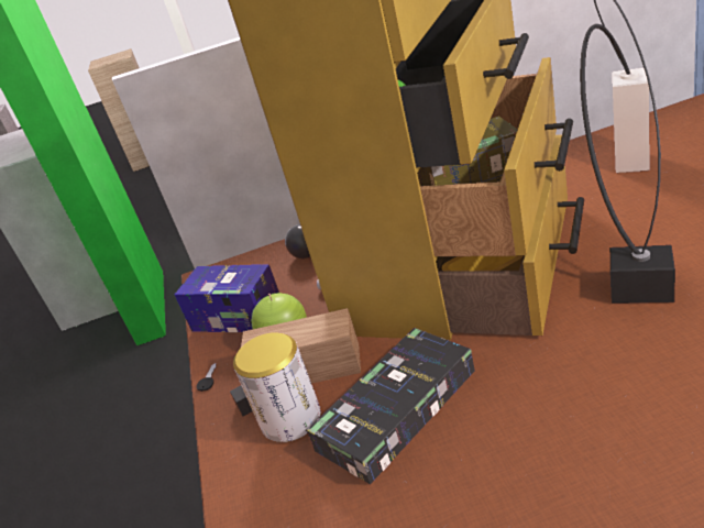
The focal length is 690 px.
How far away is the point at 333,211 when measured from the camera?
0.819m

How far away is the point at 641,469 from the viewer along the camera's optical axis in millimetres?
658

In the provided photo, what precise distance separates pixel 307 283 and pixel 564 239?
1.281ft

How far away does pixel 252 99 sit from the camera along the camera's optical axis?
1341mm

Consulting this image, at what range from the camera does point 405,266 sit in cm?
83.2

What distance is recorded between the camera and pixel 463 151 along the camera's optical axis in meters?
0.725

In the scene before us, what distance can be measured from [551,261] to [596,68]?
0.774 metres

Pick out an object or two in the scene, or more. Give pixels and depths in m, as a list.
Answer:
- box [391, 404]: 0.757 m
- can [277, 386]: 0.750 m

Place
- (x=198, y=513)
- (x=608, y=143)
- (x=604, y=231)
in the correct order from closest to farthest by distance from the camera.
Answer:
(x=604, y=231), (x=608, y=143), (x=198, y=513)

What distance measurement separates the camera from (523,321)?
834 millimetres

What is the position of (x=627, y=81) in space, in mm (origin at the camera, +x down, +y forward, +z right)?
(-275, 1041, 416)

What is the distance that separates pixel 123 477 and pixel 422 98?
4.804ft

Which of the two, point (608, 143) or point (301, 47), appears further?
point (608, 143)

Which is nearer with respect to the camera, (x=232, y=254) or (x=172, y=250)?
(x=232, y=254)

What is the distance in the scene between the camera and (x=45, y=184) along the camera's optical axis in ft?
7.265

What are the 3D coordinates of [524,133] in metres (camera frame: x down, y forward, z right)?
(-0.148, 0.780, 0.195)

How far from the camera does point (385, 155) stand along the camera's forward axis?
751 millimetres

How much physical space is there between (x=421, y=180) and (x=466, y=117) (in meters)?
0.233
